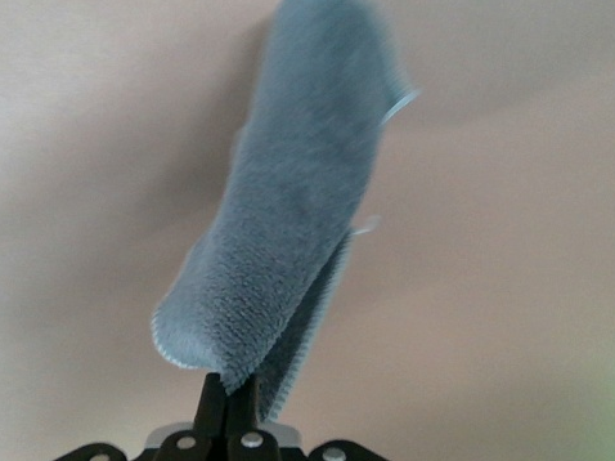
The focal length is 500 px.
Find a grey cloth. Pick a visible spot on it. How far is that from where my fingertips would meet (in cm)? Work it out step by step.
Where the fingertips would meet: pixel (232, 397), depth ≈ 16.4 cm
Grey cloth: pixel (241, 313), depth ≈ 14.8 cm
Ahead = object depth − fingertip depth = 14.8 − 16.4 = -1.6 cm
Right of the fingertips ≈ 0.4 cm
Down from the fingertips ≈ -3.1 cm
Total distance = √(ahead² + right² + down²) = √((-1.6)² + 0.4² + (-3.1)²) = 3.5 cm
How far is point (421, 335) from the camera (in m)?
0.478
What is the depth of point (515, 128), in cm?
37.4
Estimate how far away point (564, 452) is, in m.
0.535
